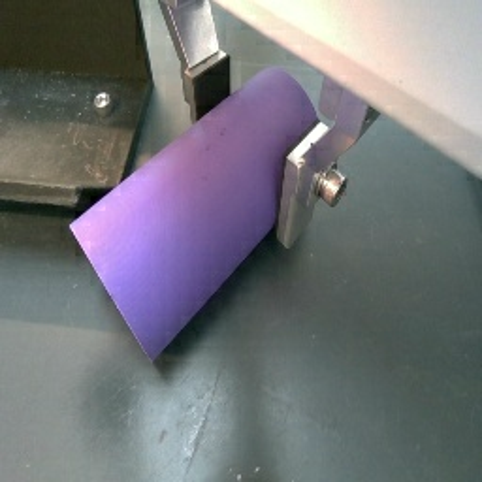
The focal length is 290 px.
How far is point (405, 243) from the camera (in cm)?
15.3
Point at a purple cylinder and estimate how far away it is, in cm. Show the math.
Pixel: (164, 240)
Endpoints: (109, 293), (303, 135)
Apparent size = sqrt((303 - 109)**2 + (293 - 135)**2) = 250 px
True size ~ 9.7 cm
Depth = focal length * true size / apparent size = 290 * 9.7 / 250 = 11.3 cm
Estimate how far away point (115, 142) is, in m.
0.170
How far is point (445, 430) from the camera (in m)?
0.118
